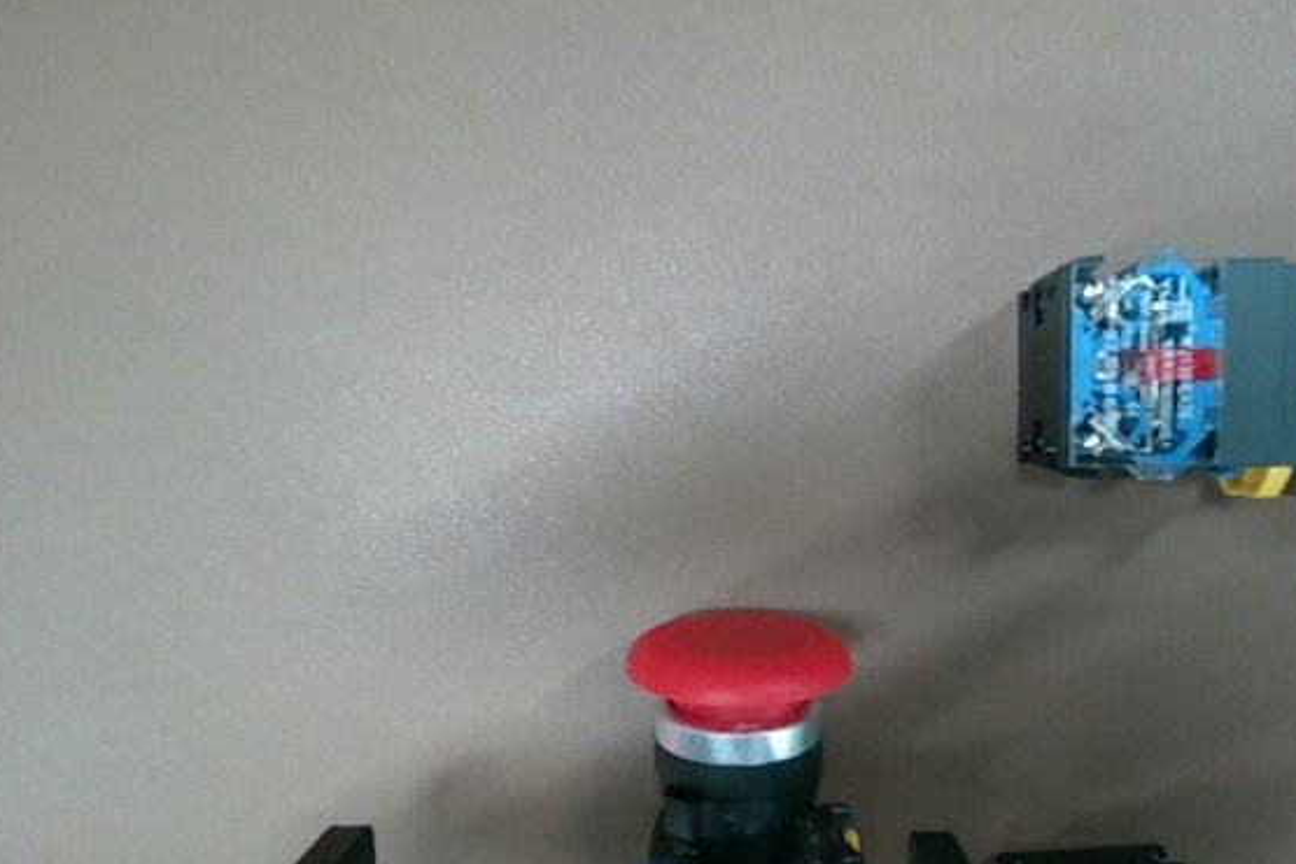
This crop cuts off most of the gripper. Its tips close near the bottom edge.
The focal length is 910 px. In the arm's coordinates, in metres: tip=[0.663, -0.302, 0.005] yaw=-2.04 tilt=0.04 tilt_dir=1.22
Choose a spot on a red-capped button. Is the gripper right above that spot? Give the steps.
Red-capped button: pixel (740, 837)
Spot straight below the gripper: (642, 849)
Gap right in the picture ≈ 0.018 m
Gap up in the picture ≈ 0.009 m
Picture right, in the arm's axes = (cos(yaw), sin(yaw)) = (cos(-2.04), sin(-2.04)) = (-0.452, -0.892)
Picture up, in the arm's axes = (-sin(yaw), cos(yaw)) = (0.892, -0.452)
Move = gap right · picture right + gap up · picture up = 0.018 · (-0.452, -0.892) + 0.009 · (0.892, -0.452) = (0.000, -0.020) m
New position = tip + move = (0.663, -0.302) + (0.000, -0.020) = (0.663, -0.322) m
Length of the move = √(0.000² + (-0.020)²) = 0.02000 m
Lined up (within 0.02 m)? 0.02000 ≥ 0.02, so no
